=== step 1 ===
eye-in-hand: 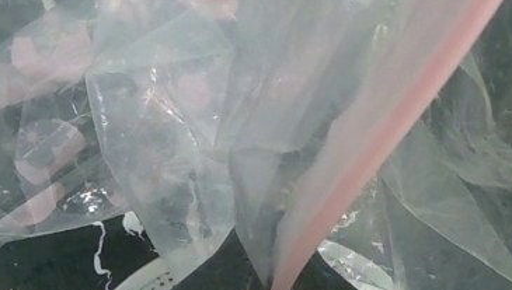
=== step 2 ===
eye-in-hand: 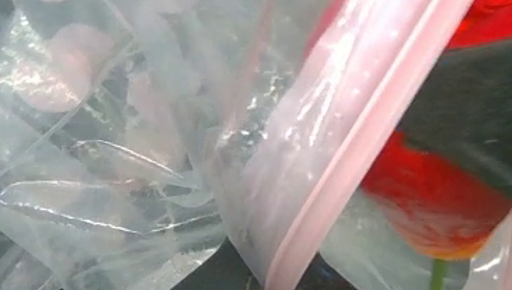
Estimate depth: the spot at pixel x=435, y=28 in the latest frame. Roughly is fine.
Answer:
It's about 0.09 m away.
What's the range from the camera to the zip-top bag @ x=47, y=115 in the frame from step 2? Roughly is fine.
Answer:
Somewhere near 0.28 m.
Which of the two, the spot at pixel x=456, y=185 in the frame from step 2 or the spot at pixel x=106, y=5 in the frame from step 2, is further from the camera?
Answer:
The spot at pixel x=106, y=5 in the frame from step 2 is the farther one.
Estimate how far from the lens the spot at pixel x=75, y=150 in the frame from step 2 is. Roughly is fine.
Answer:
Estimated at 0.28 m.
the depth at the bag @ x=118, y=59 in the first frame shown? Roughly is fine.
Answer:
Estimated at 0.25 m.
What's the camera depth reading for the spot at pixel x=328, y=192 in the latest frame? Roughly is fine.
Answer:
It's roughly 0.09 m from the lens.
